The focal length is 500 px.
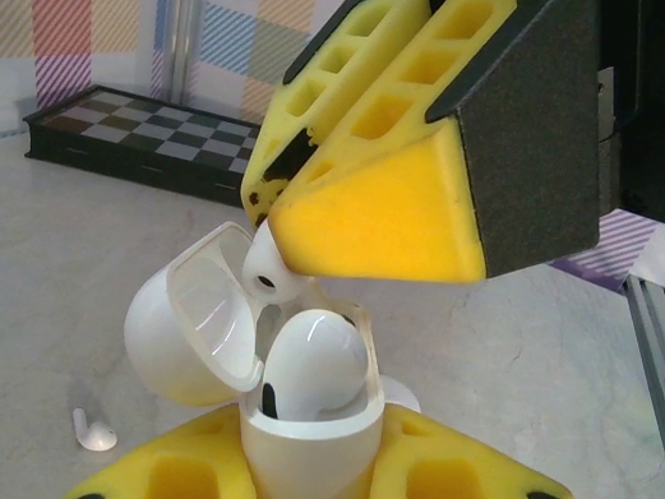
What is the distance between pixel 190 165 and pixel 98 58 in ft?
0.937

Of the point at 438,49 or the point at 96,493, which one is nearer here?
the point at 96,493

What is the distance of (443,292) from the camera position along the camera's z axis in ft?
1.655

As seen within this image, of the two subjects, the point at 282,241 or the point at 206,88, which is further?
the point at 206,88

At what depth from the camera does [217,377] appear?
62 millimetres

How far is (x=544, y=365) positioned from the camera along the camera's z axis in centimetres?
44.0

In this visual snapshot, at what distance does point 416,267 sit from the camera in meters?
0.093

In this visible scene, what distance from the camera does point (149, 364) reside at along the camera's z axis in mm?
63

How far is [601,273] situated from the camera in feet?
2.265

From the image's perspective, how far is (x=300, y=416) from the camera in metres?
0.068

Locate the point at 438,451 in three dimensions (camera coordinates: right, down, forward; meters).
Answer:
(0.015, 0.028, 0.070)

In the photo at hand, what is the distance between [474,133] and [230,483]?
61 mm

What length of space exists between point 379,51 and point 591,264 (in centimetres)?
67.8

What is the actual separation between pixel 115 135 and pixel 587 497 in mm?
527

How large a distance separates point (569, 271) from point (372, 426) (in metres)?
0.716

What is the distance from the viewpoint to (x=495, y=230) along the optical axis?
0.296 feet

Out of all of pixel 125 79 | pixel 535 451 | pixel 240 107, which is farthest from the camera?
pixel 240 107

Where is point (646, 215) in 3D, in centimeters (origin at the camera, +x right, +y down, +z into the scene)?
(7.3, -0.8, 11.9)

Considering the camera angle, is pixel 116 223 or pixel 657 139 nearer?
pixel 657 139

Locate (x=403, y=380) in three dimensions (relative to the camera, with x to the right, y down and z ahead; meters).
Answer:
(0.053, 0.098, 0.374)

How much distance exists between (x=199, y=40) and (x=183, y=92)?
88 mm

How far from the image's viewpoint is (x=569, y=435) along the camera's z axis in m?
0.372

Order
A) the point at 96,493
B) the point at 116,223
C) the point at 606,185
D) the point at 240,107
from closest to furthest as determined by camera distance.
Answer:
the point at 96,493
the point at 606,185
the point at 116,223
the point at 240,107
